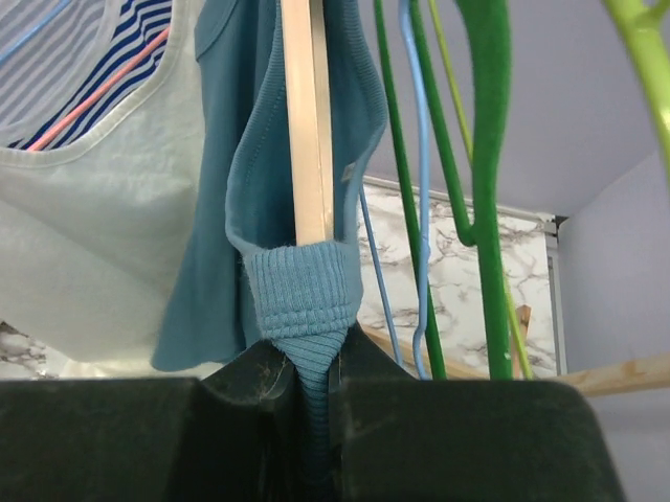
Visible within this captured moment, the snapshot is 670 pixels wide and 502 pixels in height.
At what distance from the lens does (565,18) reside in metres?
0.427

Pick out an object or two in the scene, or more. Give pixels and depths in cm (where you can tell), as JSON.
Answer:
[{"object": "ribbed strap", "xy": [304, 298], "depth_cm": 9.7}, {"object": "thin blue hanger", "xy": [424, 189]}]

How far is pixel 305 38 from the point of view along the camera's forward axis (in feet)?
0.345

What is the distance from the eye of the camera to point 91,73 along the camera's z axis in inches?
12.45

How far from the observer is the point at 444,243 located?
653 mm

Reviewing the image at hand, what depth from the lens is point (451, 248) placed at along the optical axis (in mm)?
651

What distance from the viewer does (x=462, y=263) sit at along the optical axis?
25.26 inches

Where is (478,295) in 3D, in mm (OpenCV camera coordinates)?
(213, 64, 621)

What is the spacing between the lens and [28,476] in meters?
0.031

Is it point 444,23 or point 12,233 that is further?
point 444,23

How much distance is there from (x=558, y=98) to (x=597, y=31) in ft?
0.293

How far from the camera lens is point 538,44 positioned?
0.457 metres

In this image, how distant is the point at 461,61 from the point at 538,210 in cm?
33.3

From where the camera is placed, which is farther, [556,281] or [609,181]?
[556,281]

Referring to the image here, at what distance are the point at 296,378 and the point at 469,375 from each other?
0.516 meters

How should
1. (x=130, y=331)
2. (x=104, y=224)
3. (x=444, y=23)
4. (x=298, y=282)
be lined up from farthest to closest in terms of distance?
(x=444, y=23) → (x=130, y=331) → (x=104, y=224) → (x=298, y=282)

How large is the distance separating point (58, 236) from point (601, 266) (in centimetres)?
68.1

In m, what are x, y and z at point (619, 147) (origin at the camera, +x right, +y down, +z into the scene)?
(0.391, -0.146, 0.564)
